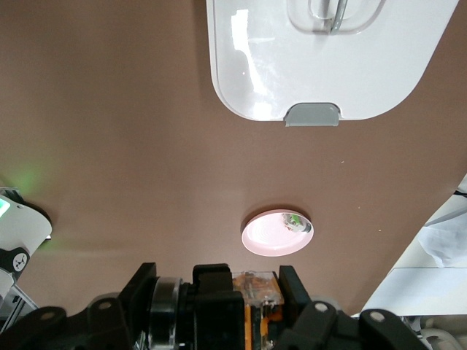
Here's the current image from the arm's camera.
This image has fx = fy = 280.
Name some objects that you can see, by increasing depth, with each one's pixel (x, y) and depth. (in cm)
- white plastic bin lid: [363, 58]; 29.5 cm
- pink round lid: [268, 234]; 73.0 cm
- white paper: [446, 241]; 79.1 cm

